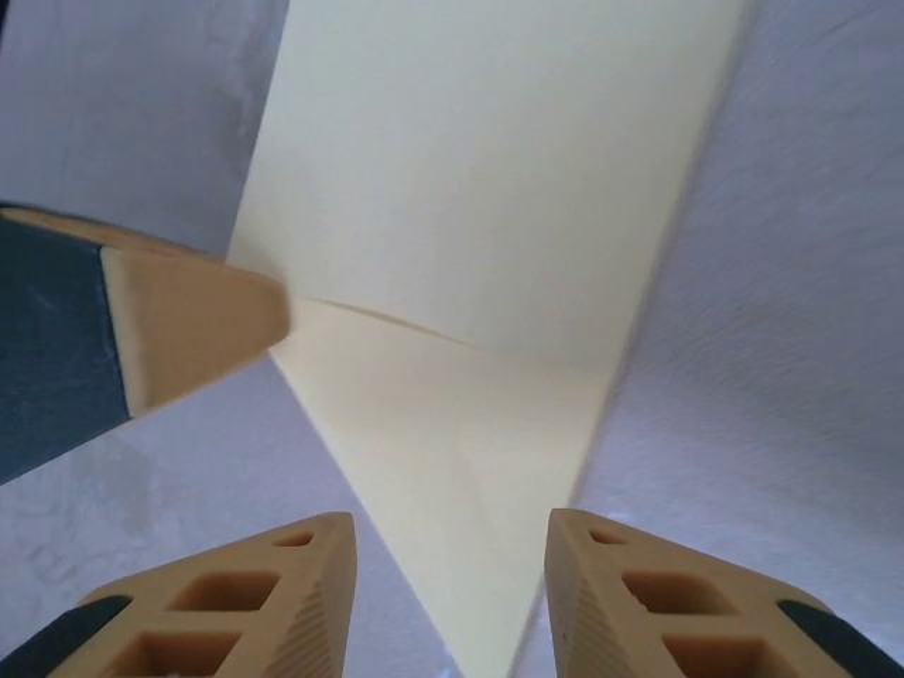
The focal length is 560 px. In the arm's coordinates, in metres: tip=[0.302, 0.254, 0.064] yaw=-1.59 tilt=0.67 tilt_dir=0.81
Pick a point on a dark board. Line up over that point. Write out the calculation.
Dark board: pixel (61, 377)
Spot straight below the gripper: (560, 465)
Offset right in the image ≈ -0.079 m
Offset up in the image ≈ 0.025 m
Image right, in the arm's axes = (cos(yaw), sin(yaw)) = (cos(-1.59), sin(-1.59)) = (-0.019, -1.000)
Image up, in the arm's axes = (-sin(yaw), cos(yaw)) = (1.000, -0.019)
Move = offset right · image right + offset up · image up = -0.079 · (-0.019, -1.000) + 0.025 · (1.000, -0.019) = (0.027, 0.079) m
Target = tip + move = (0.302, 0.254) + (0.027, 0.079) = (0.329, 0.333) m
Length of the move = √(0.027² + 0.079²) = 0.083 m
Lined up before the move (within 0.02 m)? 0.083 ≥ 0.02, so no
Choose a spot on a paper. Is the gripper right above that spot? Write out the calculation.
Paper: pixel (469, 175)
Spot straight below the gripper: (560, 465)
Offset right in the image ≈ -0.024 m
Offset up in the image ≈ 0.075 m
Image right, in the arm's axes = (cos(yaw), sin(yaw)) = (cos(-1.59), sin(-1.59)) = (-0.019, -1.000)
Image up, in the arm's axes = (-sin(yaw), cos(yaw)) = (1.000, -0.019)
Move = offset right · image right + offset up · image up = -0.024 · (-0.019, -1.000) + 0.075 · (1.000, -0.019) = (0.075, 0.023) m
Target = tip + move = (0.302, 0.254) + (0.075, 0.023) = (0.377, 0.277) m
Length of the move = √(0.075² + 0.023²) = 0.078 m
Lined up (within 0.02 m)? 0.078 ≥ 0.02, so no
